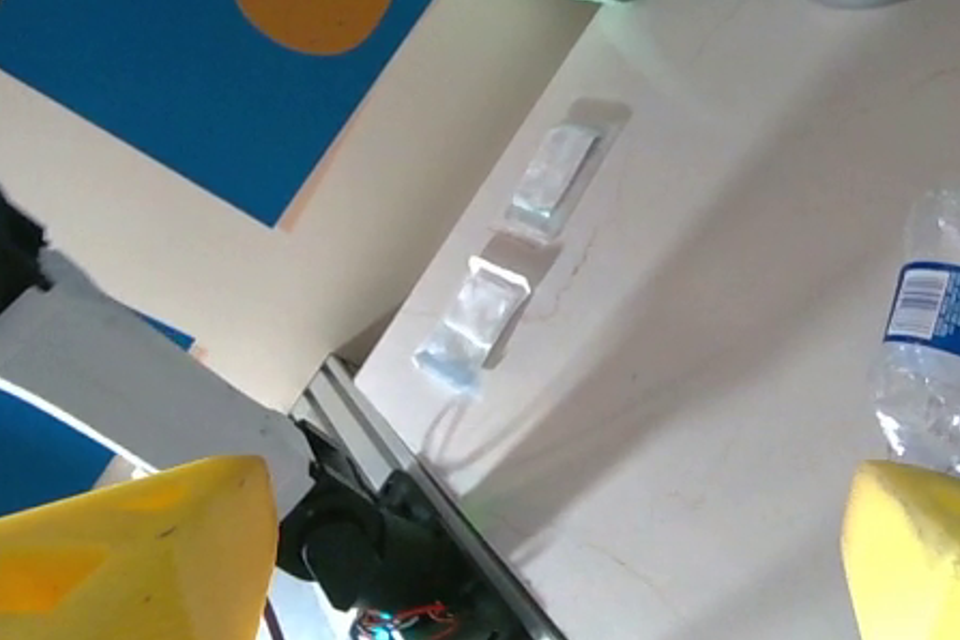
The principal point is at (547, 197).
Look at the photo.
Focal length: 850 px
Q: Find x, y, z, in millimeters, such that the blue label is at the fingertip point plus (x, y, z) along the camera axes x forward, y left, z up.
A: (281, -180, -17)
